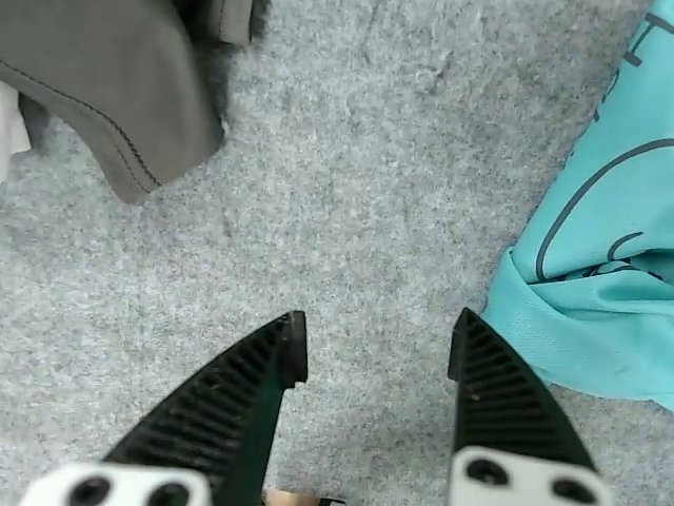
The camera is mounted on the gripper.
quick q: the spot at pixel <130, 468> farther from cam than the spot at pixel <544, 279>?
Answer: no
What's the range from the camera to the table seen at <369, 158>? Give it in inches. A rough figure will do.
Answer: 8 in
I want to know how far the grey shirt seen at <117, 85> is from the camera. Give it in inches. A rough figure will do.
Answer: 7 in
The spot at pixel <102, 268> vs the spot at pixel <143, 471>, which is nearer the lens?
Answer: the spot at pixel <143, 471>
Depth ordering question: the spot at pixel <536, 40> in front of the spot at pixel <598, 431> relative to the camera?
Answer: yes
In this picture, how far from the camera is the spot at pixel <575, 63>? Give it in inches. A rough figure will do.
Answer: 8 in
